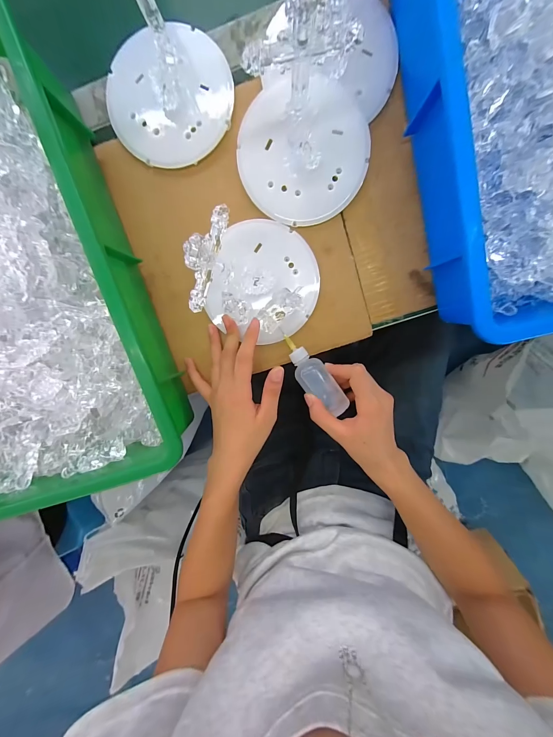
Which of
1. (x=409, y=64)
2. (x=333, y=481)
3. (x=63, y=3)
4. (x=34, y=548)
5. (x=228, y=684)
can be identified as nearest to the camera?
(x=228, y=684)

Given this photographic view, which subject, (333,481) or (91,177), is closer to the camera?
(91,177)

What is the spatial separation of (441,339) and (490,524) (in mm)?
1272

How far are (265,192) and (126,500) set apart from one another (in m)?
0.677

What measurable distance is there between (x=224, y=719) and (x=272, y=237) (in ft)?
1.317

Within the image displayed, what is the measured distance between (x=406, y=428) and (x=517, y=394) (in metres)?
0.609

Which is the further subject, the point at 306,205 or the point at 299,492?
the point at 299,492

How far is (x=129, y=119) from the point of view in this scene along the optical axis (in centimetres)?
29.1

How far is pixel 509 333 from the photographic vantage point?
0.223m

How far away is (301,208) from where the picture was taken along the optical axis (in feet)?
0.965

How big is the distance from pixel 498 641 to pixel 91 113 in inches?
26.79

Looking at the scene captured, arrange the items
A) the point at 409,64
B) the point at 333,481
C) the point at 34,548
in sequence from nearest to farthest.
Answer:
the point at 409,64, the point at 333,481, the point at 34,548

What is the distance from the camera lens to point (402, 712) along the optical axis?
0.618 feet

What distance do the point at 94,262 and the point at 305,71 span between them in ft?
0.866

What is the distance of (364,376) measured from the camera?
27.4cm

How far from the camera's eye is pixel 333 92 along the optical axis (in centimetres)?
26.8

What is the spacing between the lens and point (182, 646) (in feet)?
0.953

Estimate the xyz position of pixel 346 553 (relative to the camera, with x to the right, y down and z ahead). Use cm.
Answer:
(8.7, 22.9, 34.5)

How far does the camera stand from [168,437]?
0.253m

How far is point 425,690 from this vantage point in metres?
0.190

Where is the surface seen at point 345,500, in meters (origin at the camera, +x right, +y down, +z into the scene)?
(0.096, 0.184, 0.389)

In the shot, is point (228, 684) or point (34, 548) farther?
point (34, 548)

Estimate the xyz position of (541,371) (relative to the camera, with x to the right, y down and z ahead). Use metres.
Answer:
(0.677, 0.007, 0.710)
